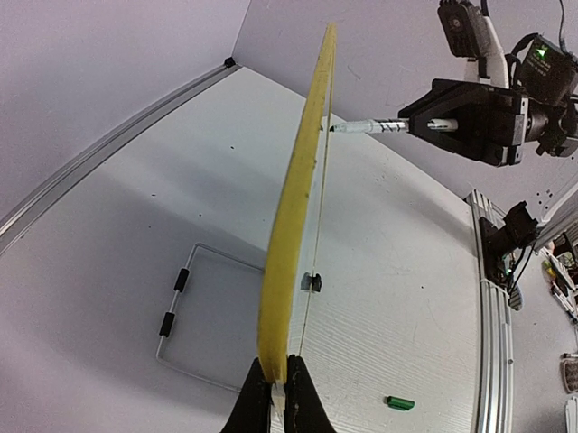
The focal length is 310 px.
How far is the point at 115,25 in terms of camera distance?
33.8 centimetres

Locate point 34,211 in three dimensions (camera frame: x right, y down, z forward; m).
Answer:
(-0.332, 0.001, 0.322)

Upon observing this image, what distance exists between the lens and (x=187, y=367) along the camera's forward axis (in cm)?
28.9

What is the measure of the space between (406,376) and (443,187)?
52.5 centimetres

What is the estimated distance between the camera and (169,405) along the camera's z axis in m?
0.26

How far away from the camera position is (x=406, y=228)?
0.56m

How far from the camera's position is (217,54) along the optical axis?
0.68 meters

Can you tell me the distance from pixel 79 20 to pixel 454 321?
2.382 ft

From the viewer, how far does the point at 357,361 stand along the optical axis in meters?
0.36

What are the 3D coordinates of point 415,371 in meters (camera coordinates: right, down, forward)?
(0.194, 0.231, 0.374)

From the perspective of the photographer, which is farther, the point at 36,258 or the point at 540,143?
the point at 36,258

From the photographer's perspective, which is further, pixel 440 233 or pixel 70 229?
pixel 440 233

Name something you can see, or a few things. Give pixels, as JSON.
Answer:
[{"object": "wire stand", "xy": [194, 316]}]

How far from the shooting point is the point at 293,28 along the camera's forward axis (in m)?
0.65

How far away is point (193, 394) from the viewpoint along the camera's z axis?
10.77 inches

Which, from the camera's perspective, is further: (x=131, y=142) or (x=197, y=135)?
(x=197, y=135)

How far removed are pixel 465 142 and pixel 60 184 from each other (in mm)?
496

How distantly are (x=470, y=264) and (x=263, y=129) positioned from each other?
1.700ft
